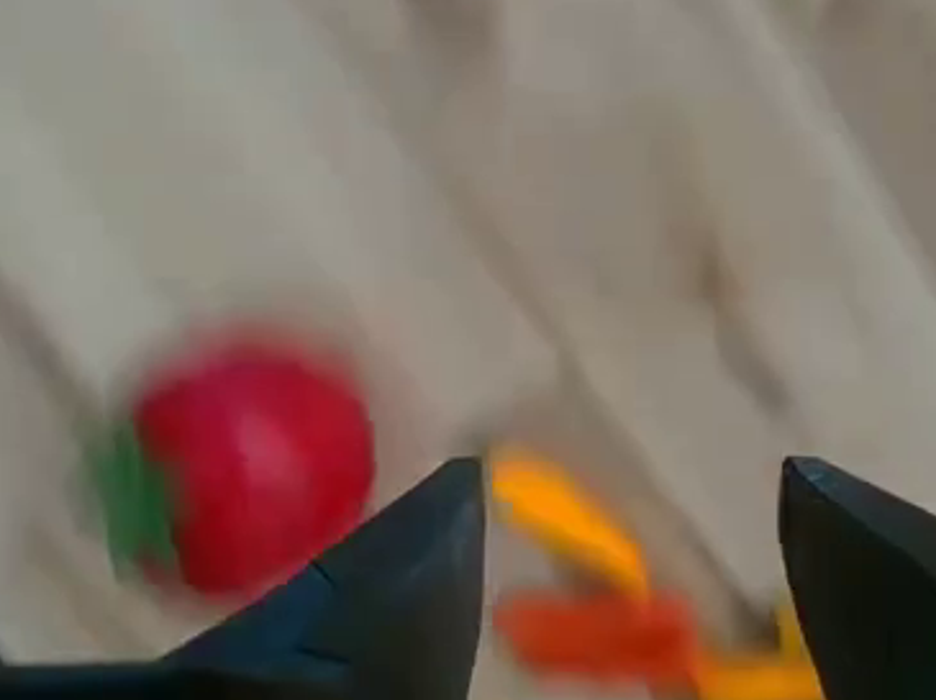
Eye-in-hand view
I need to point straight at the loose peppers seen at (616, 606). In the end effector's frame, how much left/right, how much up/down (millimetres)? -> right: 3mm, then down: 98mm
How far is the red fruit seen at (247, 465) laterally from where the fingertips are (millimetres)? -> left: 82mm
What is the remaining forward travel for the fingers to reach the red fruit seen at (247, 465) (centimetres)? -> around 6.7cm
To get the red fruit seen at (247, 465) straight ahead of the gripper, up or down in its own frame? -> down
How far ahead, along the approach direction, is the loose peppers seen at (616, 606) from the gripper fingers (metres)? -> around 0.103m
